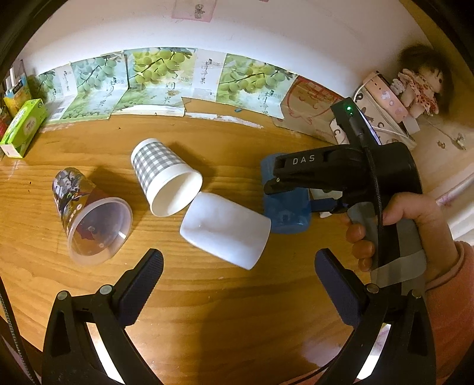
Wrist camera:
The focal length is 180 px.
true width of the white cup seen at x=219, y=226 (millimetres):
62
the white cup seen at x=219, y=226 length estimate (millimetres):
88
